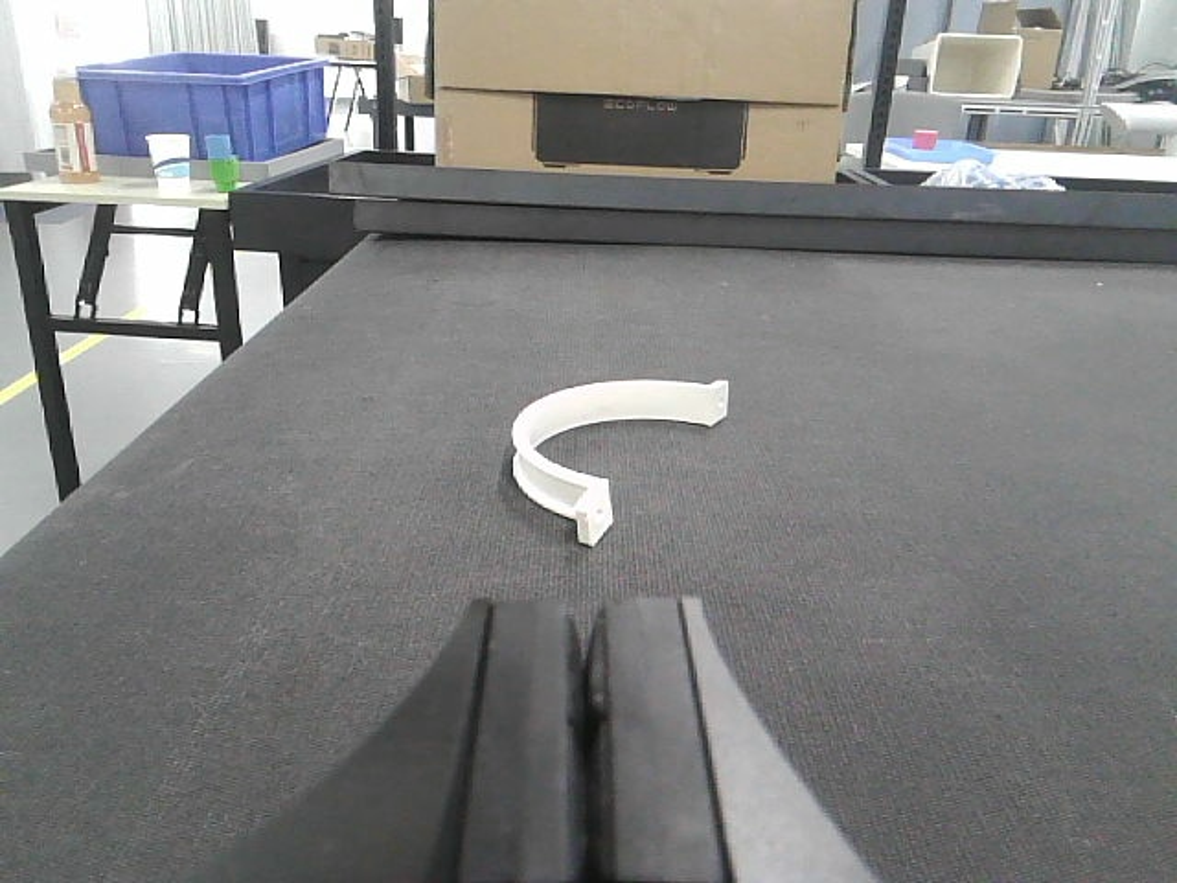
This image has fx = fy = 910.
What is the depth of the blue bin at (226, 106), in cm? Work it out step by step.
Real size ≈ 46.5 cm
Edges: (88, 102), (327, 110)
Size in the image = √((327 - 88)² + (110 - 102)²) = 239 px
Depth = focal length · real size / size in the image = 910 · 46.5 / 239 = 177.1 cm
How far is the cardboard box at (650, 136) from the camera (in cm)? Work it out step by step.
Real size ≈ 46.8 cm
Edges: (437, 127), (839, 145)
Size in the image = √((839 - 437)² + (145 - 127)²) = 402 px
Depth = focal length · real size / size in the image = 910 · 46.8 / 402 = 105.9 cm
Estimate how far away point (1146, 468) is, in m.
0.541
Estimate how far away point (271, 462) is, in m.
0.517
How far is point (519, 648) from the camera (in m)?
0.096
